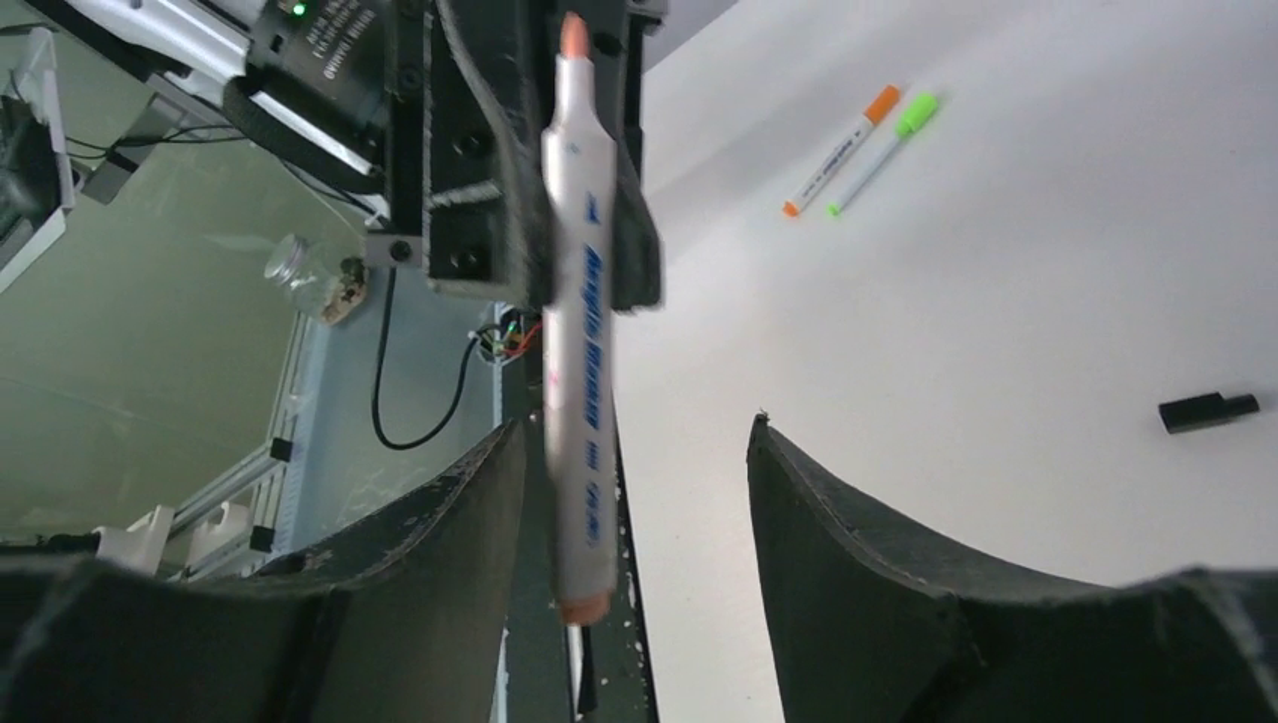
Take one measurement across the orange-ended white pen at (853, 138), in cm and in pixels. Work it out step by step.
Real size: about 12.2 cm
Edges: (787, 214), (896, 89)
Size in the image = sqrt((896 - 787)^2 + (214 - 89)^2) = 166 px
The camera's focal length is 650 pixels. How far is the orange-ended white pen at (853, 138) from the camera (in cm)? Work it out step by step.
Distance = focal length * real size / size in the image = 650 * 12.2 / 166 = 47.8 cm
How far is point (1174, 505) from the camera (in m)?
0.290
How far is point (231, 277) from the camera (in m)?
1.658
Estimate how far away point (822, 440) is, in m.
0.407
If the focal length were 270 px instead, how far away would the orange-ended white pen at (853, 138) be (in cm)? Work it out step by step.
Distance = focal length * real size / size in the image = 270 * 12.2 / 166 = 19.8 cm
